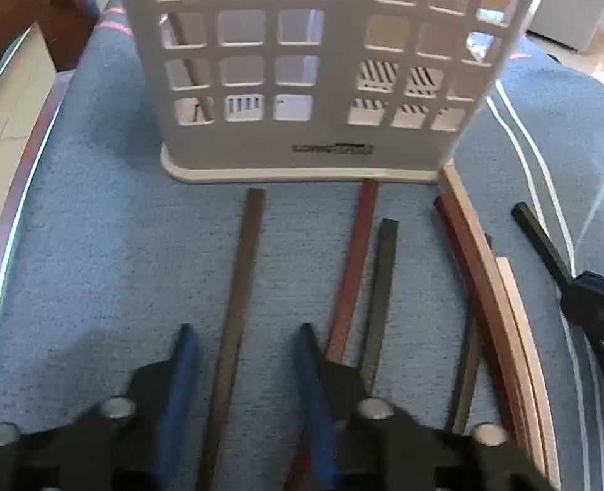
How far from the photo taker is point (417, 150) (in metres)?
0.208

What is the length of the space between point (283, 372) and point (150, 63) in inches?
5.72

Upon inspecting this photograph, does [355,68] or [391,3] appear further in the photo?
[355,68]

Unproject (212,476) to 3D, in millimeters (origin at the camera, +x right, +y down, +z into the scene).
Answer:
(-33, 95, 135)

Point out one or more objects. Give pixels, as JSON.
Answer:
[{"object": "brown chopstick", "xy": [242, 276]}]

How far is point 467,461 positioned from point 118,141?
217mm

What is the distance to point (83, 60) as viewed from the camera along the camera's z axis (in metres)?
0.206

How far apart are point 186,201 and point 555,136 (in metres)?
0.279

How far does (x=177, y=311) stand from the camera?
165 millimetres

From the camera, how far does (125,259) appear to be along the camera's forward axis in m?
0.169

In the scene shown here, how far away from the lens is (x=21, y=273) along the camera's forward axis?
141mm

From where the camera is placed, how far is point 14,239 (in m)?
0.149

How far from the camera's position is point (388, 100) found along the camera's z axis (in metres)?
0.177

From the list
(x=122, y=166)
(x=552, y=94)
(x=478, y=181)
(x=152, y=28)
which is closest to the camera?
(x=152, y=28)

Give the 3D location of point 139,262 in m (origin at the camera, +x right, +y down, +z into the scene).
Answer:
(-0.076, 0.008, 0.171)

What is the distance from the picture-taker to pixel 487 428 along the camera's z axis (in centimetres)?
8.1

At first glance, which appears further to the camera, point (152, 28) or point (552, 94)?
point (552, 94)

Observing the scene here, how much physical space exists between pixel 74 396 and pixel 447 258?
0.196 metres
